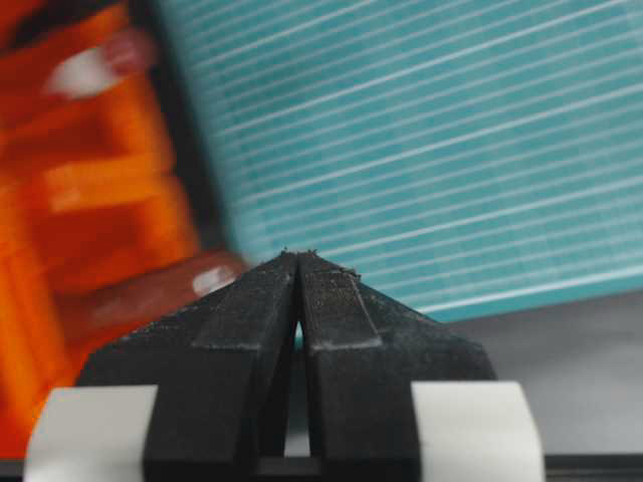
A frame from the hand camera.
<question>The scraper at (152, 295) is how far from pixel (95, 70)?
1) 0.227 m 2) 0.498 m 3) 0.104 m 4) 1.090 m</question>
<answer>3) 0.104 m</answer>
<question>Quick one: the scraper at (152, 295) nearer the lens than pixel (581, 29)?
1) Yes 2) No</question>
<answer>1) Yes</answer>
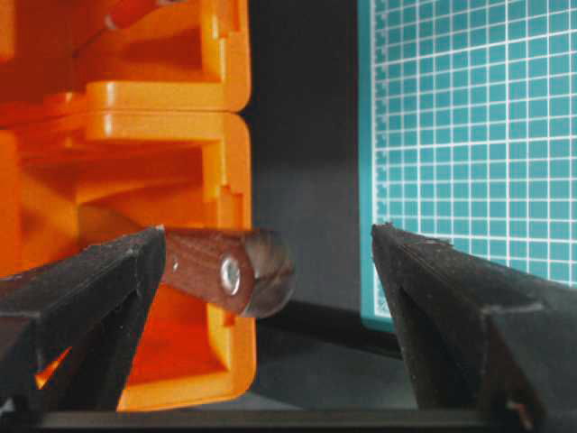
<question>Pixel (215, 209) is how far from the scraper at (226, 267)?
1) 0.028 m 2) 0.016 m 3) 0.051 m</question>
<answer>3) 0.051 m</answer>
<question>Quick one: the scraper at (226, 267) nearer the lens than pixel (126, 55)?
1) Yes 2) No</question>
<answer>1) Yes</answer>
